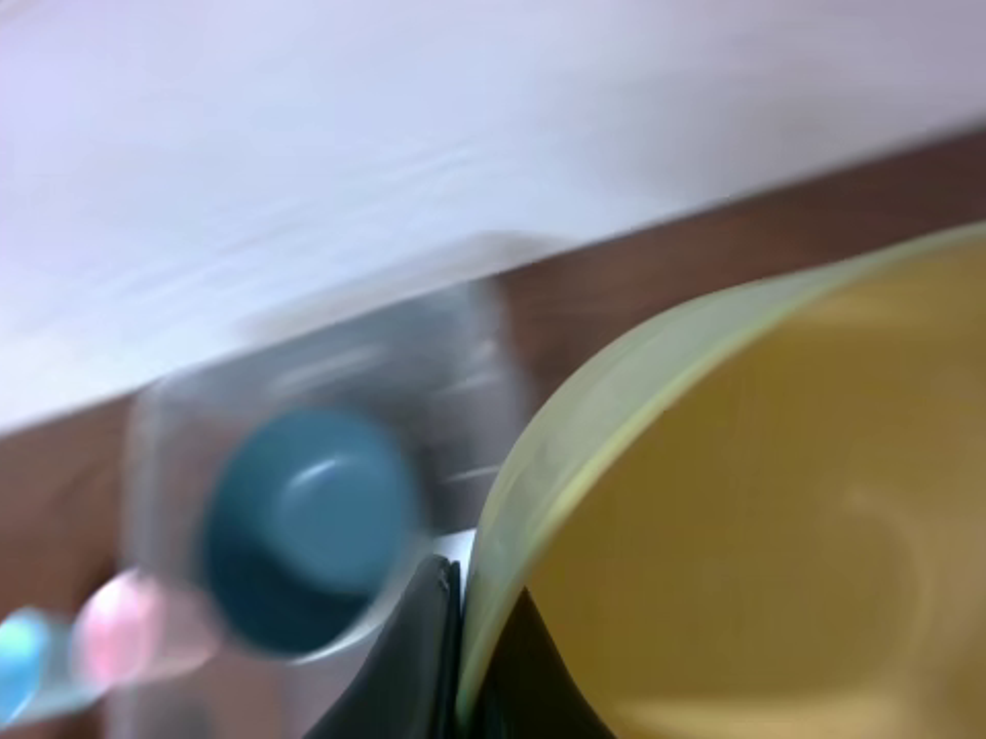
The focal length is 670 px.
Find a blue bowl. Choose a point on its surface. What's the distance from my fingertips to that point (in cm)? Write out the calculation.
Where the fingertips would meet: pixel (458, 611), depth ≈ 9.5 cm
Blue bowl: pixel (309, 526), depth ≈ 50.2 cm
Forward = object depth − fingertip depth = 50.2 − 9.5 = 40.7 cm
Right of the fingertips ≈ -11.4 cm
Down from the fingertips ≈ 8.6 cm
Total distance = √(forward² + right² + down²) = √(40.7² + (-11.4)² + 8.6²) = 43.1 cm
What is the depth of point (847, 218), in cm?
46.6
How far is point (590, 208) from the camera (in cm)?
50.1
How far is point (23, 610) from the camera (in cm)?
66.4
